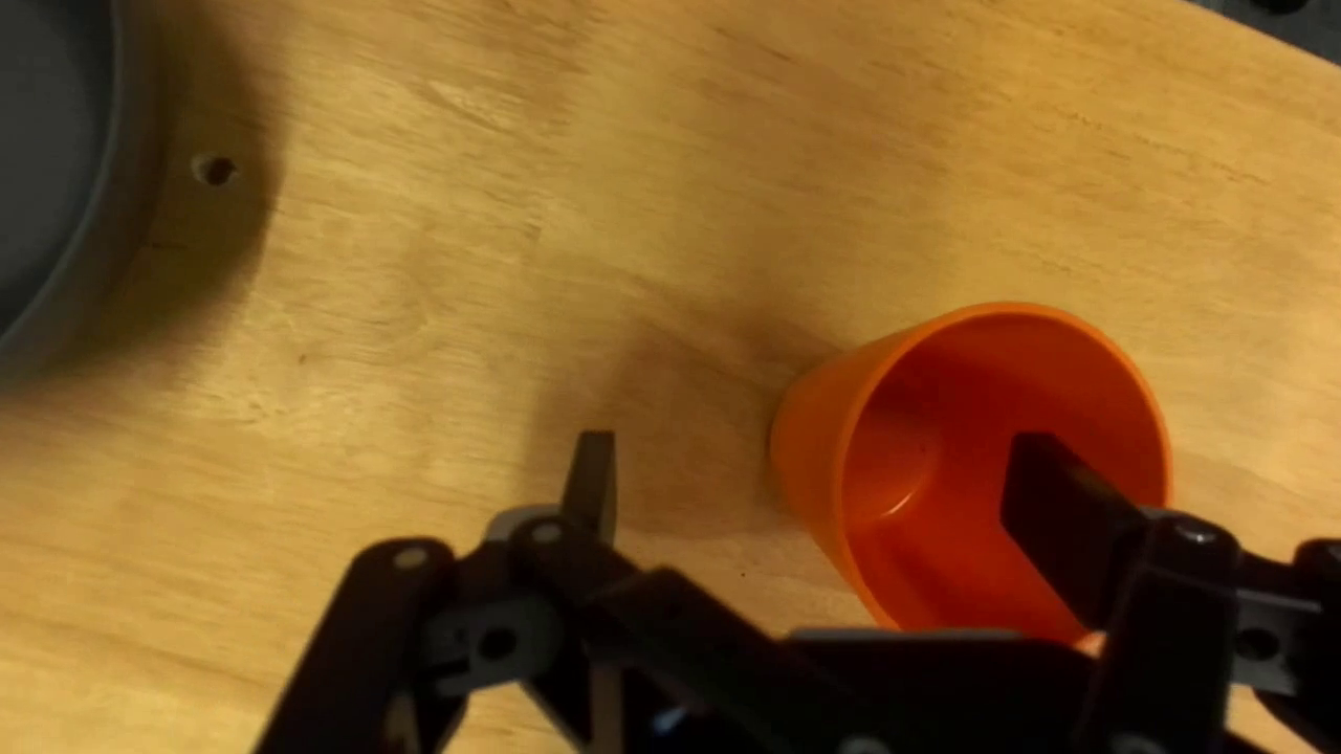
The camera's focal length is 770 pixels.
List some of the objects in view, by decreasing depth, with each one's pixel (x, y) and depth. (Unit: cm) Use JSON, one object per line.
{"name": "orange plastic cup", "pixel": [893, 451], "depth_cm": 25.1}
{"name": "dark gray bowl", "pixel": [81, 112], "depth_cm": 20.9}

